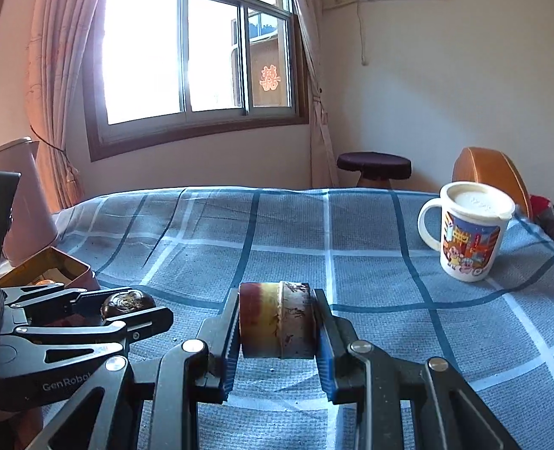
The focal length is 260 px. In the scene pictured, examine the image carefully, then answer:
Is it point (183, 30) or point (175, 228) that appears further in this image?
point (183, 30)

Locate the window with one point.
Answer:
(195, 54)

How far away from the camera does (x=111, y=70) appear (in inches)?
37.63

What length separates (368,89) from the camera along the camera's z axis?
2054 mm

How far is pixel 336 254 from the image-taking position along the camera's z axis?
0.321 m

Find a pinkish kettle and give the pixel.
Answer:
(21, 199)

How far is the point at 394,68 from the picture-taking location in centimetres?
182.5

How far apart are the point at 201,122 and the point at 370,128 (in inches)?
60.66

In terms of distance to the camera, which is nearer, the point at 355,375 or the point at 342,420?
the point at 355,375

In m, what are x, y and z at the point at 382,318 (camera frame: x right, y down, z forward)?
(0.096, 0.085, 0.215)

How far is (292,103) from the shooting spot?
2104mm

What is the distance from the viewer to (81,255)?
13.24 inches

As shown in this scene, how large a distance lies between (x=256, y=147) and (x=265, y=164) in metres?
0.162

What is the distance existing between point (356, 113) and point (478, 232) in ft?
7.642

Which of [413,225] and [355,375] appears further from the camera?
[413,225]

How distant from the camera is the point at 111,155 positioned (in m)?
1.035

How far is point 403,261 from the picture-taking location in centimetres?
29.9

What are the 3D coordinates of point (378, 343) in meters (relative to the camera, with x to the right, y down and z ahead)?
(0.083, 0.096, 0.186)

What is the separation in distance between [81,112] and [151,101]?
441 mm
